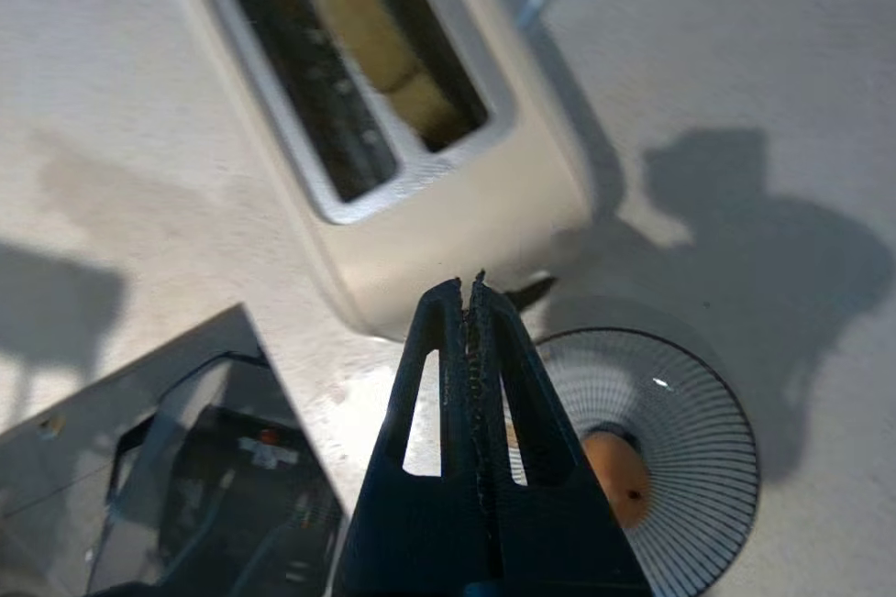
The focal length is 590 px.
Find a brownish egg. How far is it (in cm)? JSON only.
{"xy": [617, 464], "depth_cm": 35.6}
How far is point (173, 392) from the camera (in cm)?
114.6
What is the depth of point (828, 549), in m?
0.376
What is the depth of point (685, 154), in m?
0.386
